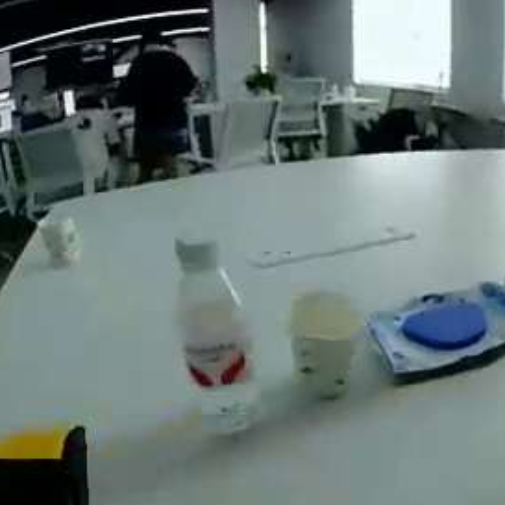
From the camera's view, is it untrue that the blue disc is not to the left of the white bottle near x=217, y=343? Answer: No
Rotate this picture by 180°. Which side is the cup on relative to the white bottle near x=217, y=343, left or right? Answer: Left
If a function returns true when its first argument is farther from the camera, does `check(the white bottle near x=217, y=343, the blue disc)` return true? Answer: No
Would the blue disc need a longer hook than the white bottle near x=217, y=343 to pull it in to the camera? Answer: Yes
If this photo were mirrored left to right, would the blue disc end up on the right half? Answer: No
